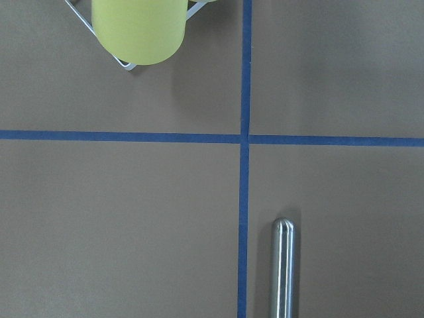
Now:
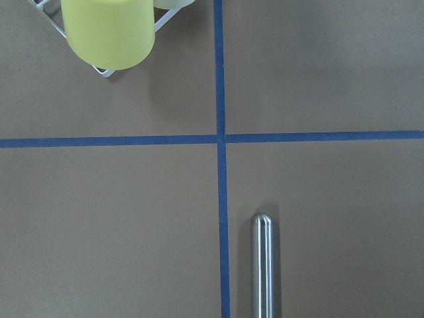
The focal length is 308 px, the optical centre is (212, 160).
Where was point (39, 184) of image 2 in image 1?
[56, 178]
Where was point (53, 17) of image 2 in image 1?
[76, 5]
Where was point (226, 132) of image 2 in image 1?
[251, 133]
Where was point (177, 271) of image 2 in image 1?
[194, 273]
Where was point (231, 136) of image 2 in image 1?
[255, 136]
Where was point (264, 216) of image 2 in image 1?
[286, 222]
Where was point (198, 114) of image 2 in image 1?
[222, 113]
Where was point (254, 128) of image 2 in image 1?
[280, 130]
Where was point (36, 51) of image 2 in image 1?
[56, 40]
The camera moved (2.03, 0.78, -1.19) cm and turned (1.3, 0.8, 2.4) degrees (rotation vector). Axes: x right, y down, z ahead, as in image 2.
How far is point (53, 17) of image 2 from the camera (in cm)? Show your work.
Same point in image 1: (76, 5)
Lens distortion: small
Without the rotation = (76, 5) rotated by (-1.3, -0.8, -2.4) degrees = (66, 19)
Parallax in x = 66 - 53 = 13 px
Pixels from centre = 66 - 212 = -146 px
Depth = (focal length * move right - pixels from centre * move ahead) / parallax = (308 * 2.03 - (-146) * (-1.19)) / 13 = (625.24 - 173.74) / 13 = 451.5 / 13 = 34.7 cm
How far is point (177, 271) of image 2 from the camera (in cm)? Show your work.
Same point in image 1: (194, 273)
Lens distortion: small
Without the rotation = (194, 273) rotated by (-1.3, -0.8, -2.4) degrees = (194, 282)
Parallax in x = 194 - 177 = 17 px
Pixels from centre = 194 - 212 = -18 px
Depth = (focal length * move right - pixels from centre * move ahead) / parallax = (308 * 2.03 - (-18) * (-1.19)) / 17 = (625.24 - 21.42) / 17 = 603.82 / 17 = 35.5 cm
